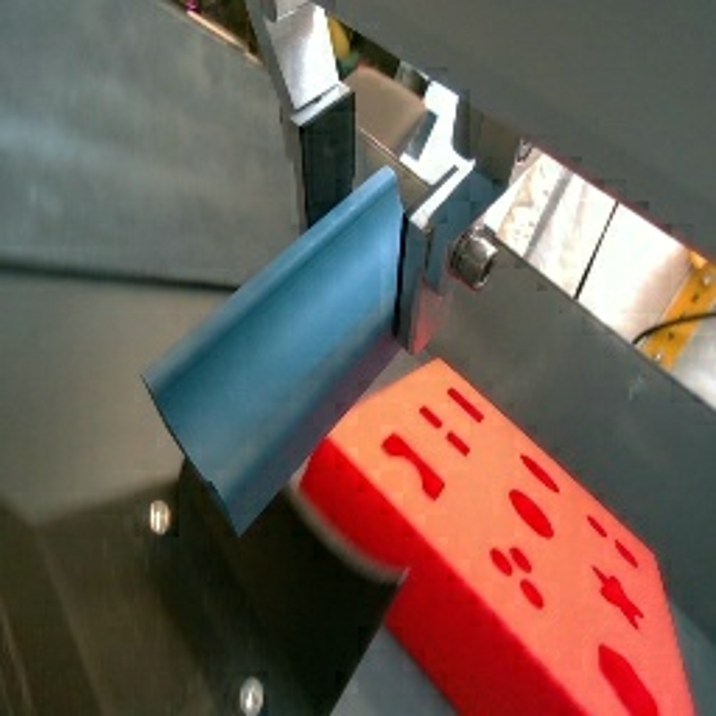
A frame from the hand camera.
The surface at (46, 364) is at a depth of 25 cm.
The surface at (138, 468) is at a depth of 23 cm.
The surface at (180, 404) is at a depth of 10 cm.
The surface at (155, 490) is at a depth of 22 cm.
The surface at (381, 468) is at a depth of 25 cm.
